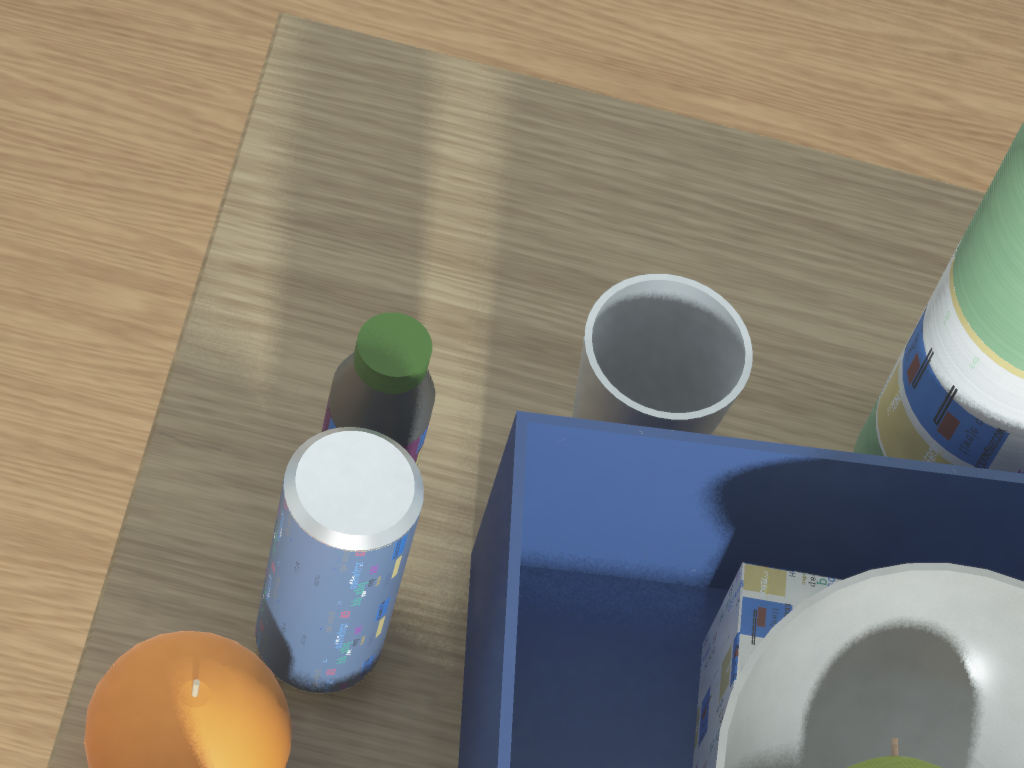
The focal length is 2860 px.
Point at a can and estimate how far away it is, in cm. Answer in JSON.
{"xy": [337, 558], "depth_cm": 107.0}
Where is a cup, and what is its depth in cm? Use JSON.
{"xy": [662, 356], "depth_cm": 122.1}
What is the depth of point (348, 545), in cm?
106.3
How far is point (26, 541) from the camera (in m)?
2.058
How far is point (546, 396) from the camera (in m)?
1.266
